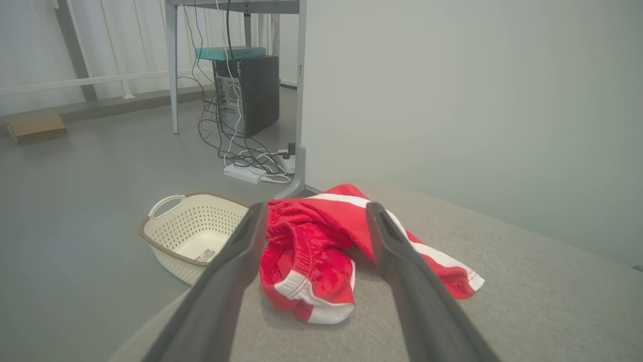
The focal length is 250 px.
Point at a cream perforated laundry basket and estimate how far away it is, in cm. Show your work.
Position in the image: (186, 234)
Edges: (161, 263), (211, 194)
Size in pixels = √((211 - 161)² + (263 - 194)²) = 85 px
Actual size ≈ 24.5 cm
Distance from the camera = focal length · actual size / size in pixels = 250 · 24.5 / 85 = 72.1 cm
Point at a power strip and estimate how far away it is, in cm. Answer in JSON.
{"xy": [239, 172], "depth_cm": 117.0}
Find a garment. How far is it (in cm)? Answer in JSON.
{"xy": [318, 227], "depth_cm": 24.7}
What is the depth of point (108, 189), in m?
1.005
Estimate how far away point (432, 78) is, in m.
0.585
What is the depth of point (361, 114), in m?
0.726
